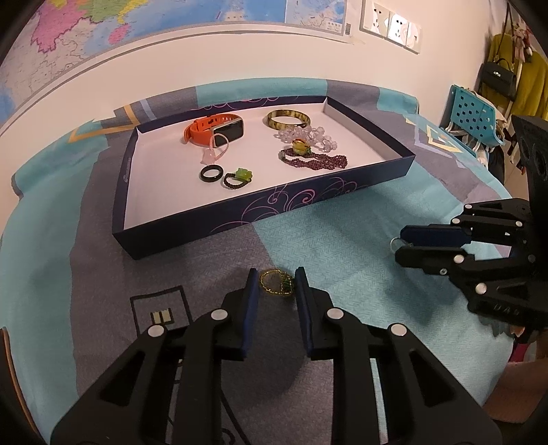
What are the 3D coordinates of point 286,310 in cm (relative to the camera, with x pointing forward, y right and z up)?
(11.9, 0.7, -5.4)

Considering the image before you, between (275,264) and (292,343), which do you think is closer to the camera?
(292,343)

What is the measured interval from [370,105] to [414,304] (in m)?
0.481

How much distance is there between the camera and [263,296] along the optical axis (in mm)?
124

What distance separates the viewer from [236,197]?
0.434ft

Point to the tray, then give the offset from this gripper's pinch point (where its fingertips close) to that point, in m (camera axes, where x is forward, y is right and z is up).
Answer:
(360, 178), offset (0.047, 0.077, 0.073)

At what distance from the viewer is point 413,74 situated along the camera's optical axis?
41.0 centimetres

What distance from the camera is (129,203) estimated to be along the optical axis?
15.5 cm

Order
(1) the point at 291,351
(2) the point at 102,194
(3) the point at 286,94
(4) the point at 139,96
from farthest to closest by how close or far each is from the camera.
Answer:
(3) the point at 286,94 > (4) the point at 139,96 > (2) the point at 102,194 > (1) the point at 291,351

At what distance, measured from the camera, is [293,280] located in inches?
5.15

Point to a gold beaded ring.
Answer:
[275, 282]

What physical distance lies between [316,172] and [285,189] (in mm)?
72

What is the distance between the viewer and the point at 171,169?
0.194 meters

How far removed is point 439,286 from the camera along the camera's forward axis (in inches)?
5.05

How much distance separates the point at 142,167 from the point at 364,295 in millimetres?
244

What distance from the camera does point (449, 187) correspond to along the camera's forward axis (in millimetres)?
219

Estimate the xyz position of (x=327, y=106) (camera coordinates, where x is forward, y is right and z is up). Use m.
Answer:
(0.307, 0.086, 0.190)

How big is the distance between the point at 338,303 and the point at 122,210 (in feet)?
0.549
